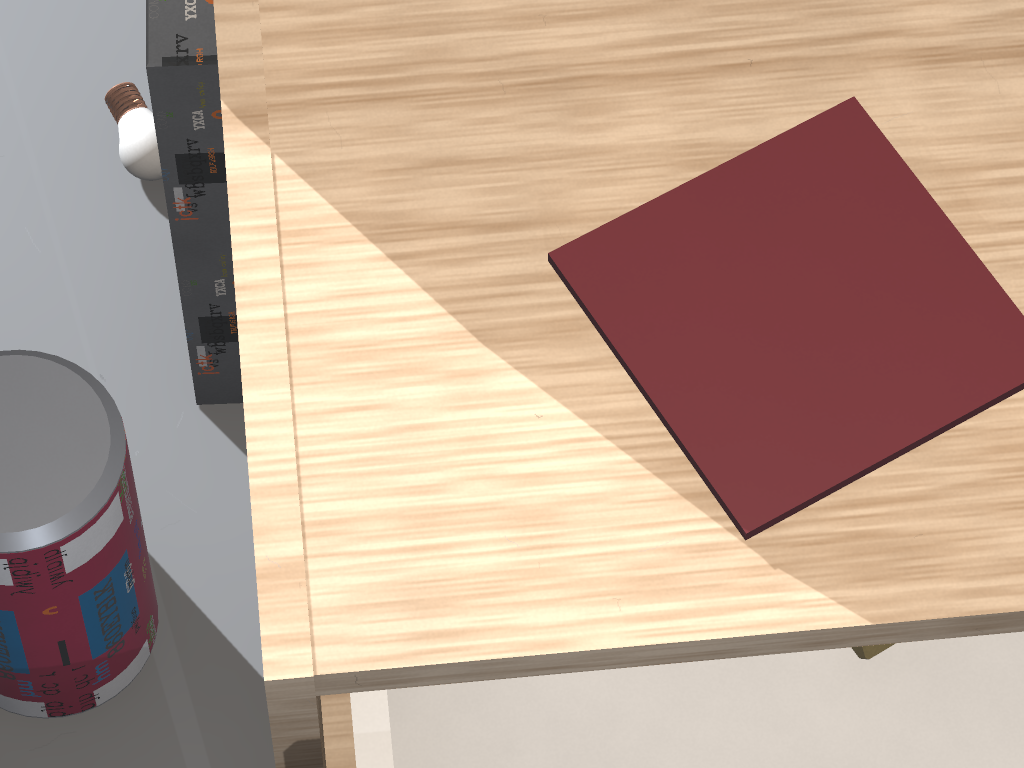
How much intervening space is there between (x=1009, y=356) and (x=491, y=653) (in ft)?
0.433

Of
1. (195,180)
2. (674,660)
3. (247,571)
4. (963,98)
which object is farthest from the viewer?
(247,571)

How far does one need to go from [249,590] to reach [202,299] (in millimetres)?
96

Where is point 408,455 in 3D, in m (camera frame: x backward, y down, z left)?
(-0.798, 0.015, 0.022)

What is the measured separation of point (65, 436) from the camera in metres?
1.064

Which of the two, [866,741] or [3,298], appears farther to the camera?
[3,298]

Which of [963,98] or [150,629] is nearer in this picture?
[963,98]

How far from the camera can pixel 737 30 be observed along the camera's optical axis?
852 mm

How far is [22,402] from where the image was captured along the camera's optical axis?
1070mm

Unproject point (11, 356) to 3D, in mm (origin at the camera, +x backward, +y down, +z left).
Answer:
(-1077, -8, 145)

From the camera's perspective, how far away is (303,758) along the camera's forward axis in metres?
0.808

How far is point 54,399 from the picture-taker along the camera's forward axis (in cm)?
107.0

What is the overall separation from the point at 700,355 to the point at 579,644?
0.073 metres

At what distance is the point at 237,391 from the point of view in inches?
47.31

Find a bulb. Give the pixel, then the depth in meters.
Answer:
[135,131], 1.237 meters

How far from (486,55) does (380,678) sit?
15.6 cm

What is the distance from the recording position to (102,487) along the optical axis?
1.058 meters

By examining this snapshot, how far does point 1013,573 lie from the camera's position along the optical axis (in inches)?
30.88
